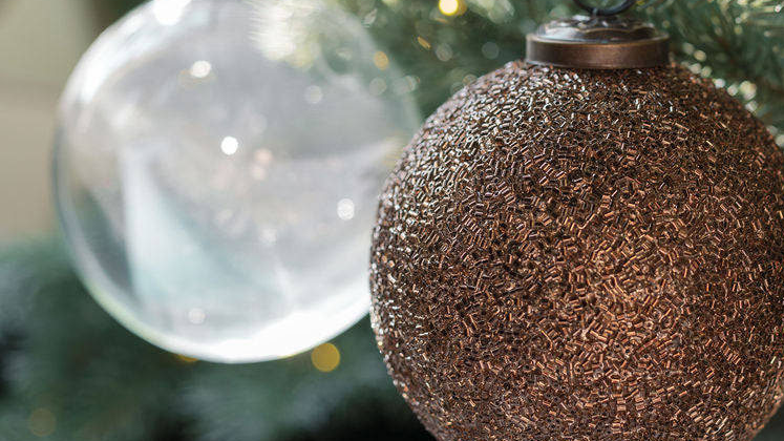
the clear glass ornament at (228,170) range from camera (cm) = 48
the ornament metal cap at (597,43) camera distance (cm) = 38
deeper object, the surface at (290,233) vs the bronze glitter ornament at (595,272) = surface at (290,233)
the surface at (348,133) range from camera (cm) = 49
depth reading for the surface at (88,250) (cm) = 50
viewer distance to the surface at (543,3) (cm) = 54
